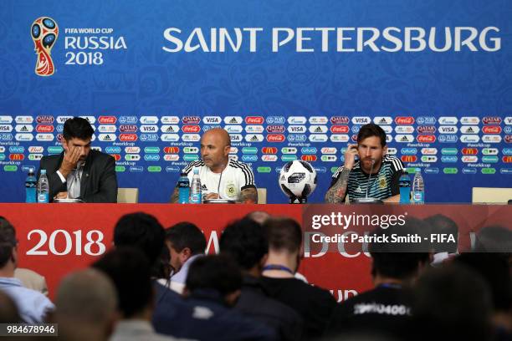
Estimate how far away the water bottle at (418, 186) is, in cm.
1008.6
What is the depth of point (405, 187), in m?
10.016
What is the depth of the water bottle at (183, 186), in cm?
1018.0
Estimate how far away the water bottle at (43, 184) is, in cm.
1042.2
